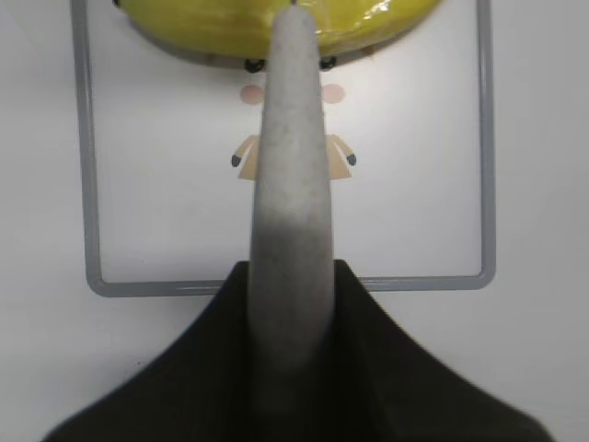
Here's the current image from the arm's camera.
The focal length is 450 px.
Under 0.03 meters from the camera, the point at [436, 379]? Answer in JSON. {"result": false}
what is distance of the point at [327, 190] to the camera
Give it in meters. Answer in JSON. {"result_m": 0.096}
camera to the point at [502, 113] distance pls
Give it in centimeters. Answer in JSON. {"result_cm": 24.7}
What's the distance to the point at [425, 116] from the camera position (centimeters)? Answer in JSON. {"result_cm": 24.5}
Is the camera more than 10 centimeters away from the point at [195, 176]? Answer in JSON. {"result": true}
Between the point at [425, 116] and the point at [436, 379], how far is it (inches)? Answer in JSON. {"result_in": 7.8}
